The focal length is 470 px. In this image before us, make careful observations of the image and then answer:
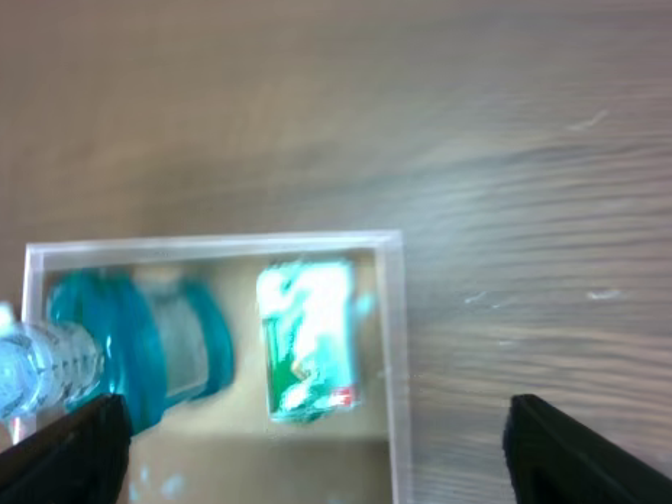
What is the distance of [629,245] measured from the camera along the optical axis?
0.295 meters

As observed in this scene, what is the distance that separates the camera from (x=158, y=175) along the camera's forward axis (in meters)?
0.335

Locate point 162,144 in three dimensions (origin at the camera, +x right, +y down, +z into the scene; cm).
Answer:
(-12.7, -7.9, 33.7)

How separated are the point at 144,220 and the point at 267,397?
0.502ft

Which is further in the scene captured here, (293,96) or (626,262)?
(293,96)

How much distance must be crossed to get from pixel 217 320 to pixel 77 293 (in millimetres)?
119

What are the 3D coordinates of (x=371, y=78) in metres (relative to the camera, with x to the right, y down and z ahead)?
(0.024, -0.119, 0.324)

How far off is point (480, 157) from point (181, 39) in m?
0.233

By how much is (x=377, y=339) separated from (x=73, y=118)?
0.282m

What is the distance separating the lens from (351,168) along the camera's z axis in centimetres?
32.0

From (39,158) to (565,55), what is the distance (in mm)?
383

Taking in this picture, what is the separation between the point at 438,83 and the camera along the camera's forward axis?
0.319m

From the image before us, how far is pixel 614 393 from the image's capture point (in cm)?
28.8

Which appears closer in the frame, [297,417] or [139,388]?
[139,388]

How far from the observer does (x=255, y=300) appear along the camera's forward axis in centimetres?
31.6

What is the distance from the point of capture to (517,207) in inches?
12.01

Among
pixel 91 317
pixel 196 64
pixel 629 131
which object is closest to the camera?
pixel 91 317

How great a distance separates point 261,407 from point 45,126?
0.270 m

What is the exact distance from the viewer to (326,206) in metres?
0.319

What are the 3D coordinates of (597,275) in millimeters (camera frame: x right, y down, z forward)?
(160, 15, 295)

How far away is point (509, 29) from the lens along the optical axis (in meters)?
0.317

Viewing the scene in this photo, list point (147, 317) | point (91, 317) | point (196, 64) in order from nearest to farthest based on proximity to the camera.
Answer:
point (91, 317) → point (147, 317) → point (196, 64)

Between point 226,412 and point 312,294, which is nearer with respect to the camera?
point 312,294
